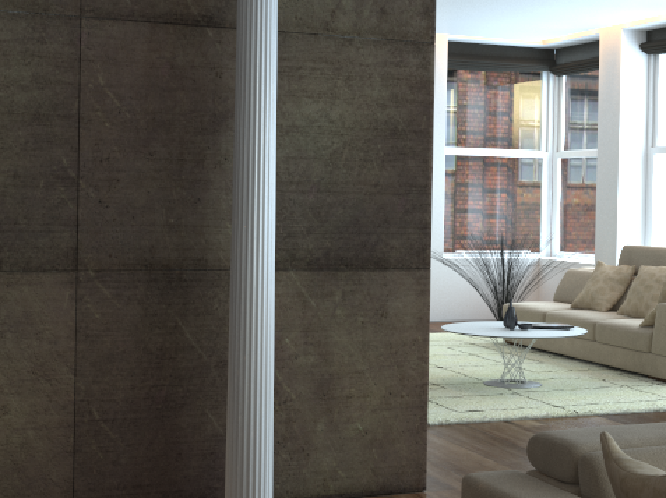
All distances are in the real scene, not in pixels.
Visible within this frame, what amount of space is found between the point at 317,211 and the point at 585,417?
2.91 meters

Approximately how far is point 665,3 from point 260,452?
6.77 m

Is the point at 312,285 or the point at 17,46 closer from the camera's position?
the point at 17,46

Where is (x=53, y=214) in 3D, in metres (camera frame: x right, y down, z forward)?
(-1.09, -0.14, 4.95)

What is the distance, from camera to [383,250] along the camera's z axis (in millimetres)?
5429

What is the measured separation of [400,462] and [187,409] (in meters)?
1.00

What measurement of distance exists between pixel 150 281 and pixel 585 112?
8.93 metres

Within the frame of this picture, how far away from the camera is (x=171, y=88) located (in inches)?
200

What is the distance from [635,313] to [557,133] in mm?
4372

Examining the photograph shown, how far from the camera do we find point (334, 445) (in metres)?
5.39

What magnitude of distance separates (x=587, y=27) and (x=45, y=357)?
814 cm

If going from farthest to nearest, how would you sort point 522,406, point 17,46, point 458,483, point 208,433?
point 522,406
point 458,483
point 208,433
point 17,46

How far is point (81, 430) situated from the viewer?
5024mm

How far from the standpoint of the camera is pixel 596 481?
303 centimetres

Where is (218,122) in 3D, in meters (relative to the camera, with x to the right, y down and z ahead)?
(-0.47, -0.53, 5.15)

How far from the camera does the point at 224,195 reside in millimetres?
5175

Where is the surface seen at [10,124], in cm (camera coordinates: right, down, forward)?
(-124, -48, 487)

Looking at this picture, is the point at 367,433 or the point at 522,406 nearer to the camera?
the point at 367,433

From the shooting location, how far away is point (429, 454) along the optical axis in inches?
251

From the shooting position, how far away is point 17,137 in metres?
4.89

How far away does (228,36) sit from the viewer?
5.15 m

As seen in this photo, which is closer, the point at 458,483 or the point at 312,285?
the point at 312,285

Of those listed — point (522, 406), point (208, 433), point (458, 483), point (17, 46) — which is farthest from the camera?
point (522, 406)
